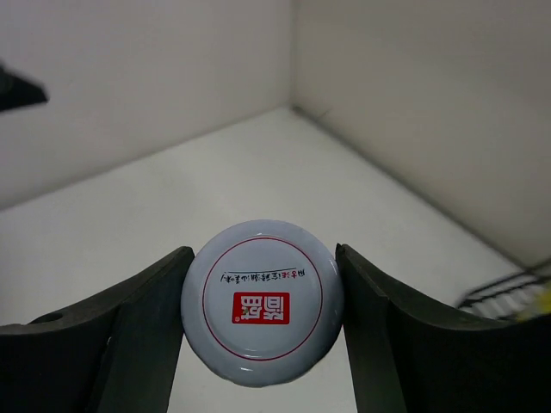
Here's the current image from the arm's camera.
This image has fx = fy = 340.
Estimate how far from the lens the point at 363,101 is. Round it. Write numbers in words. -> sixty-eight centimetres
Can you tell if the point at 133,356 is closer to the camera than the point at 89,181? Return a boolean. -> true
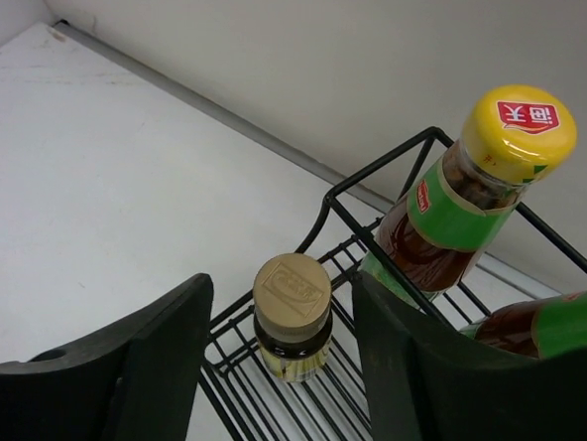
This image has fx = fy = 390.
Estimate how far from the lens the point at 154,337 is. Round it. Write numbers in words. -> nine centimetres
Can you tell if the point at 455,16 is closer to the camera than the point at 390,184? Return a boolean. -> true
